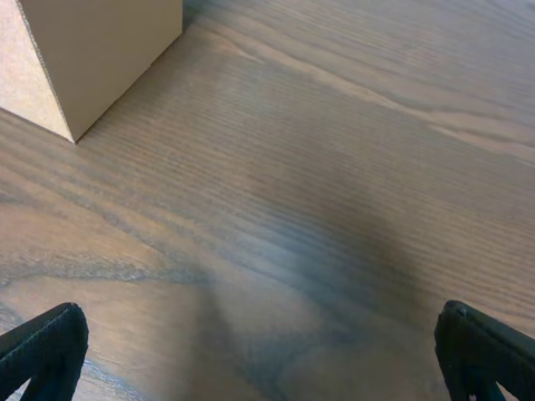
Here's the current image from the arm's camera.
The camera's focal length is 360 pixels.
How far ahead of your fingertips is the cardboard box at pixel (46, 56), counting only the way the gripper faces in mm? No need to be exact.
113
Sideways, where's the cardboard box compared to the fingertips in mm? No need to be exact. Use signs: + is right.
-102
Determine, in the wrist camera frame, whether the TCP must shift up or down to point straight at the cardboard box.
up
